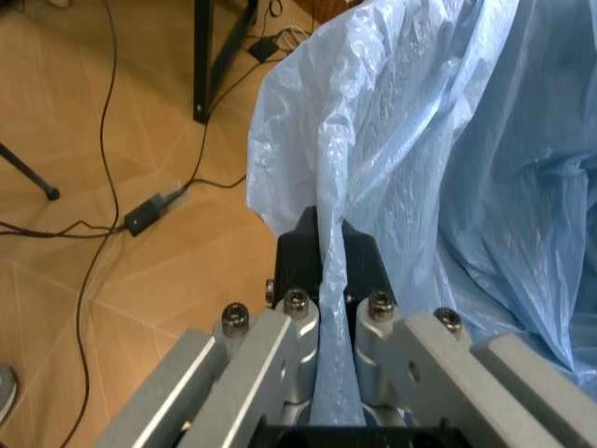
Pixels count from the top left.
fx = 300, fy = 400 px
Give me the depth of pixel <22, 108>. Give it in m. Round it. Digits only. 1.04
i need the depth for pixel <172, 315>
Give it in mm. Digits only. 859
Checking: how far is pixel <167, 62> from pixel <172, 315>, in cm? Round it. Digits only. 91
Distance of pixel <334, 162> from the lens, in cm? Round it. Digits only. 9
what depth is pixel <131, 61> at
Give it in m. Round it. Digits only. 1.29
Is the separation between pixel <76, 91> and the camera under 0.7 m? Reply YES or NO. NO
